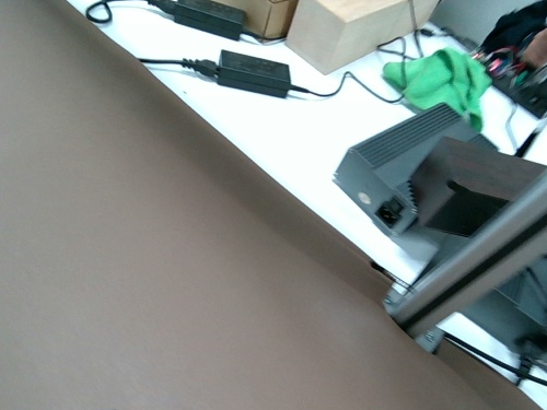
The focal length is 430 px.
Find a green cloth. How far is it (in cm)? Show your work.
Location: (447, 78)
Edges: (390, 62), (482, 95)
Span in pixels = sqrt((482 - 390)**2 + (95 - 62)**2) = 98 px
Actual span ~ 16.6 cm
Distance from the camera = focal length * actual span / span in pixels = 430 * 16.6 / 98 = 72.8 cm
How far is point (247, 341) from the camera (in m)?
0.40
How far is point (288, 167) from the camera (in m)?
0.55
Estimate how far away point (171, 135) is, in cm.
51.0
